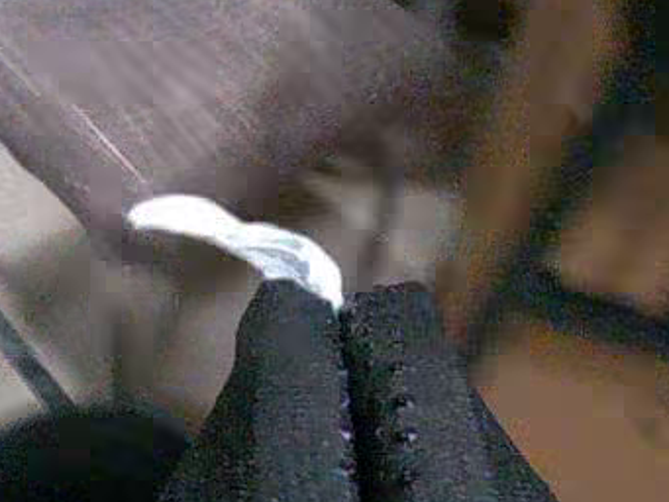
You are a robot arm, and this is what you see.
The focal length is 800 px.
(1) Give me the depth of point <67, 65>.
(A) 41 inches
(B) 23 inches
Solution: B
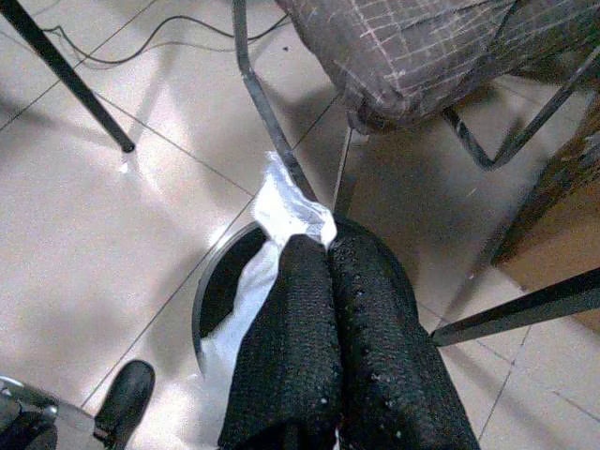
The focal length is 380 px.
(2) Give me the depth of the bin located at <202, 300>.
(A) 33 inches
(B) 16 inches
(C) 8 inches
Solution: B
